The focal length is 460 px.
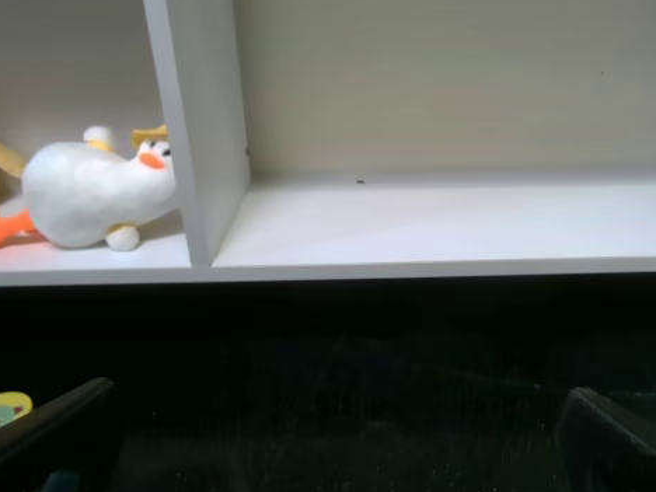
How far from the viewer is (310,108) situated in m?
0.450

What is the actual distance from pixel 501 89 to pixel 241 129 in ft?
0.827

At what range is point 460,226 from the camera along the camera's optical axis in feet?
1.192

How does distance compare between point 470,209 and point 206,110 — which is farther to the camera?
point 470,209

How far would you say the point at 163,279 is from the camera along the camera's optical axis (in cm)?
32.3

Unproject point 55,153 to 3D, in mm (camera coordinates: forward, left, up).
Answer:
(328, 192, 65)

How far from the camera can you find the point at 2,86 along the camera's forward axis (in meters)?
0.427

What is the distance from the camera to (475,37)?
41.9 centimetres

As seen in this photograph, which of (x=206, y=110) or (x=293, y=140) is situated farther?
(x=293, y=140)

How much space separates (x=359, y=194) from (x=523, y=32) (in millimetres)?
212

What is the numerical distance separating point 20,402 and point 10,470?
0.317 m

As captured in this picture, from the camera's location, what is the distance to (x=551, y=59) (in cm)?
42.8

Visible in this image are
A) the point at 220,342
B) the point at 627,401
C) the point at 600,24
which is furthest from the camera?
the point at 600,24

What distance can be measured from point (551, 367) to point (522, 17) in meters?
0.309

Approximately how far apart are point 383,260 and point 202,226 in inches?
4.90

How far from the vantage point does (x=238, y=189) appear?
41.1 centimetres

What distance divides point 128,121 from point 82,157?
127 mm

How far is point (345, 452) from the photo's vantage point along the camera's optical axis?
0.280 m

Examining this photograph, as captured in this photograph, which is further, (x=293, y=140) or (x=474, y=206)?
(x=293, y=140)

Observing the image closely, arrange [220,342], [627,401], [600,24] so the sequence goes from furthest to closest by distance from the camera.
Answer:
[600,24], [220,342], [627,401]

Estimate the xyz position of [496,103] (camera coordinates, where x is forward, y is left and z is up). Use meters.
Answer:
(0.448, -0.167, 0.141)

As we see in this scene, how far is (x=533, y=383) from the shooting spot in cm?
31.7

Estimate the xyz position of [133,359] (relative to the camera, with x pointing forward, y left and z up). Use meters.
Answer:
(0.363, 0.152, -0.089)
